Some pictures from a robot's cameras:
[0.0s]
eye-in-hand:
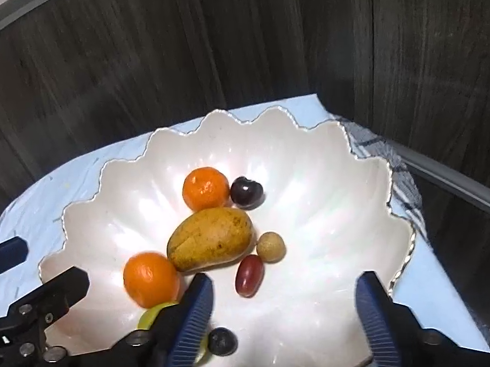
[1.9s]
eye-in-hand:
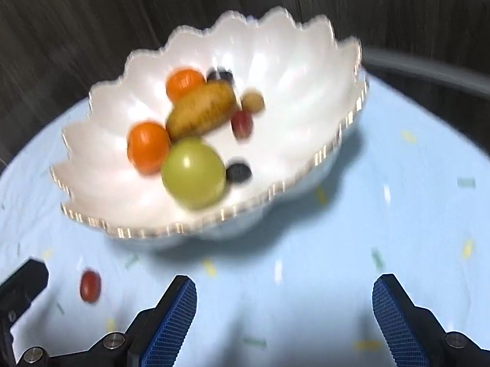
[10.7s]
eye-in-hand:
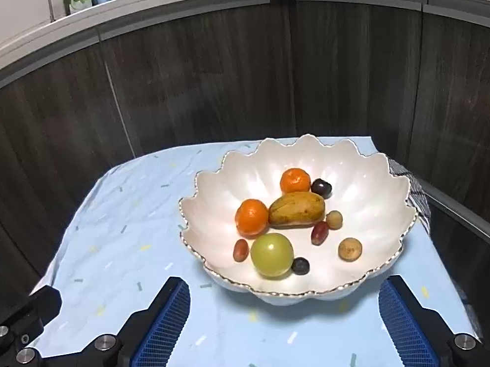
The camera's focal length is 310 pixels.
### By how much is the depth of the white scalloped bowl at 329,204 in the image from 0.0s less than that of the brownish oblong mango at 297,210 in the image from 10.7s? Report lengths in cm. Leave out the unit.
13.0

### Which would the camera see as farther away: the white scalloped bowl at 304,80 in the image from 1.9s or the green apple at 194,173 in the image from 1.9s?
white scalloped bowl

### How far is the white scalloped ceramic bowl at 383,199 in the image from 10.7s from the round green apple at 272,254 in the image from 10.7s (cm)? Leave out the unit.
16.8

